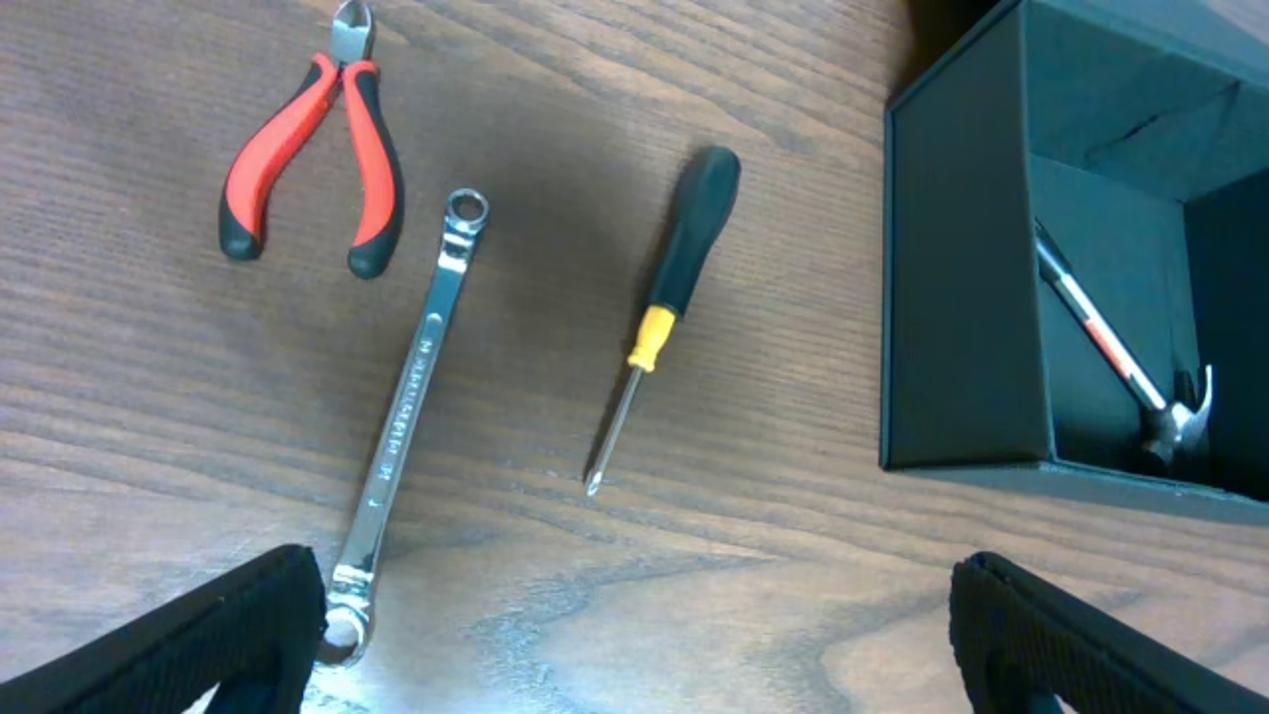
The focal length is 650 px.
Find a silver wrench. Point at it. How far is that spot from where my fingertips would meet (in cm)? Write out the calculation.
Where the fingertips would meet: at (632, 586), depth ≈ 9.5 cm
Silver wrench: at (349, 594), depth ≈ 20.3 cm
Forward = object depth - fingertip depth = 20.3 - 9.5 = 10.8 cm
Right of the fingertips ≈ -9.1 cm
Down from the fingertips ≈ 4.1 cm
Total distance = √(forward² + right² + down²) = √(10.8² + (-9.1)² + 4.1²) = 14.7 cm
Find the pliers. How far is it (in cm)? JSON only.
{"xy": [270, 149], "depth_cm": 22.0}
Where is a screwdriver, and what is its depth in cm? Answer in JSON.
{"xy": [710, 175], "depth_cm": 25.9}
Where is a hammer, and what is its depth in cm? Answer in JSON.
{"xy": [1174, 423], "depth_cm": 31.0}
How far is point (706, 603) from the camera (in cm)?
24.0
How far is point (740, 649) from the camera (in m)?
0.240
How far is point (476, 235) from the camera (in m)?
0.244
